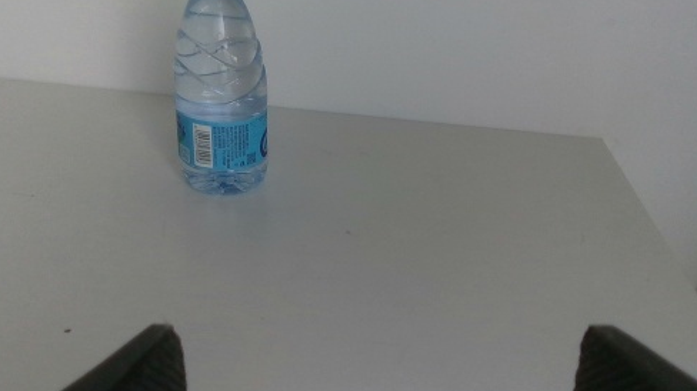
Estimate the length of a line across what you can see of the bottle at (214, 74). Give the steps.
Actual size ≈ 6.4 cm
Edges: (174, 74), (264, 74)
Size in the image = 264 - 174 = 90 px
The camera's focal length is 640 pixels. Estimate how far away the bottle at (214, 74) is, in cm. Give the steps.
Distance = focal length × actual size / size in the image = 640 × 6.4 / 90 = 45.5 cm
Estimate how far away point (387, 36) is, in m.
0.612
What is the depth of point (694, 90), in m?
0.620
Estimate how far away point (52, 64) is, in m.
0.652
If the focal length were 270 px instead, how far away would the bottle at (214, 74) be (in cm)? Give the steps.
Distance = focal length × actual size / size in the image = 270 × 6.4 / 90 = 19.2 cm
